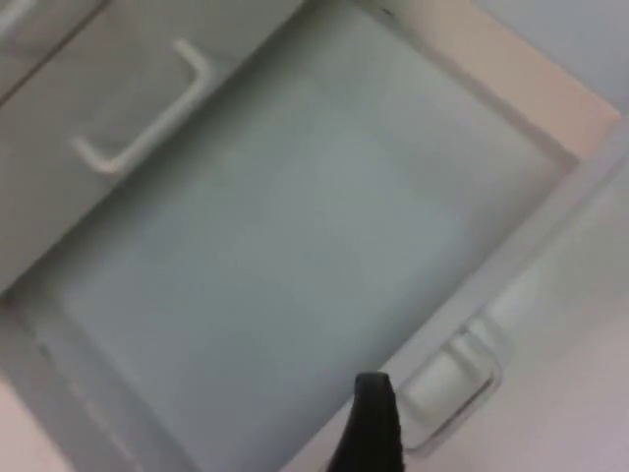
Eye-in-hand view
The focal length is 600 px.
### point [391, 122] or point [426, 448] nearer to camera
point [426, 448]

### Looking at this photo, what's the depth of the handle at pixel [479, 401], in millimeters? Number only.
316

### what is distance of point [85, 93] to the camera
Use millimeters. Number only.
258

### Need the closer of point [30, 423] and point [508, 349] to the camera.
point [508, 349]

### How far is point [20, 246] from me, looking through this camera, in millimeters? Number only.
291

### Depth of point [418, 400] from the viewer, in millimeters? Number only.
325

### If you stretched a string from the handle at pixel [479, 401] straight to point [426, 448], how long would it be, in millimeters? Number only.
37

